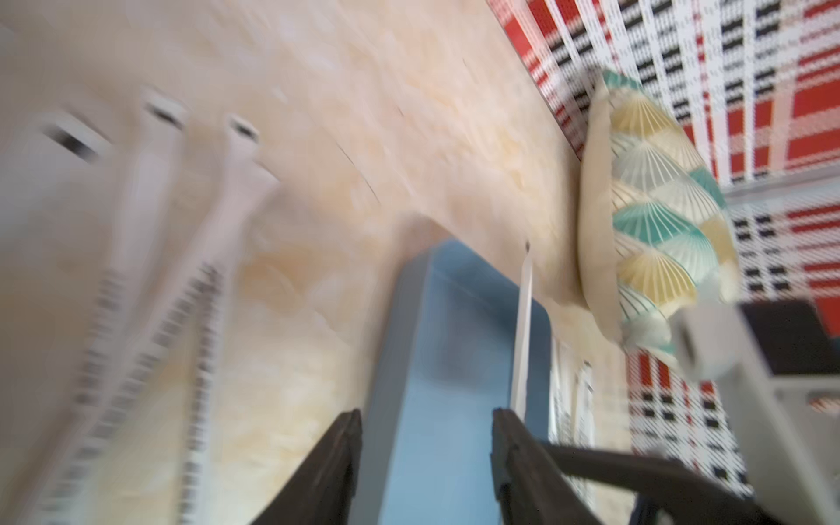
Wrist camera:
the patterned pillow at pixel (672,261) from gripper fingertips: 43 cm
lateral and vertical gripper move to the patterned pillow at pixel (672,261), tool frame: right by 32 cm, down by 8 cm
